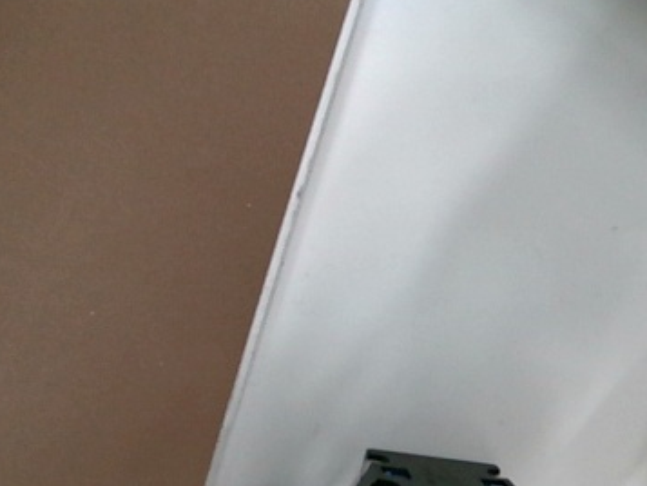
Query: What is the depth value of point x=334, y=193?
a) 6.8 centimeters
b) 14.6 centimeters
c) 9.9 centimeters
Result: b)
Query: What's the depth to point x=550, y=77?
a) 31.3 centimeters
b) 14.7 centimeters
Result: b)
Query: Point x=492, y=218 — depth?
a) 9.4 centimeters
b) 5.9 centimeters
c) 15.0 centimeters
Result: c)
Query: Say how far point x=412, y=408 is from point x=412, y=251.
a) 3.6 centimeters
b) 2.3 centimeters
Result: a)
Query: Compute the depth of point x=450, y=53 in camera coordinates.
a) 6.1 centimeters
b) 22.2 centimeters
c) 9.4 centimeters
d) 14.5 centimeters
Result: d)
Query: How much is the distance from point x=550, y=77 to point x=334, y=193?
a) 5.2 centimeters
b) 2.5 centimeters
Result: a)
